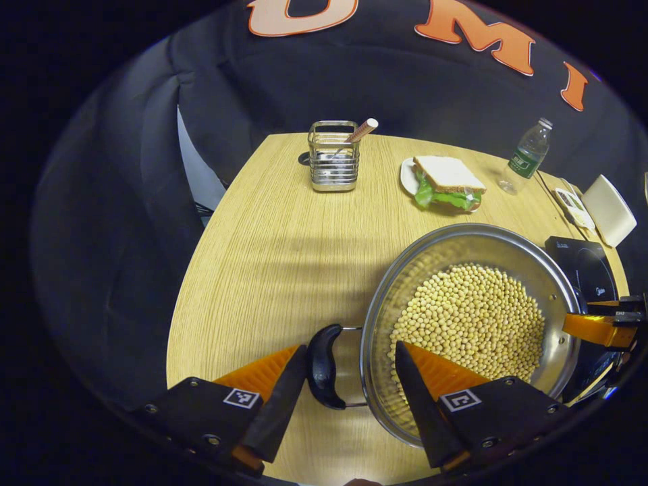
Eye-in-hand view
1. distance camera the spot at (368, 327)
Roughly 13.4 cm
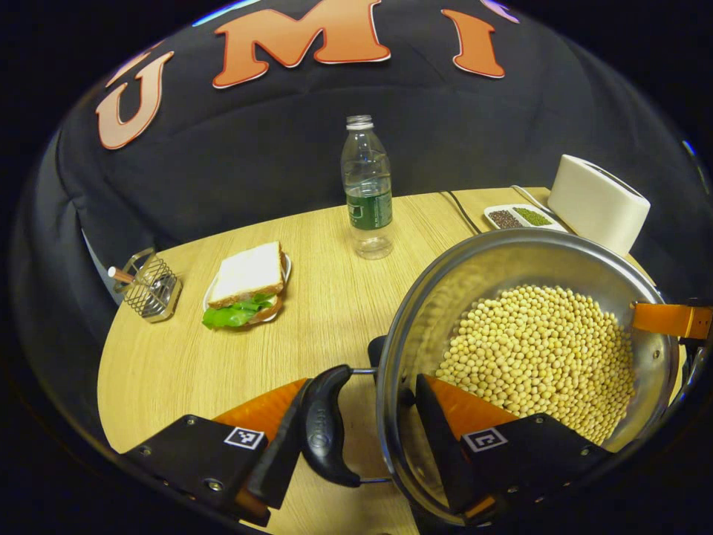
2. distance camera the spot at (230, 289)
Roughly 27.8 cm
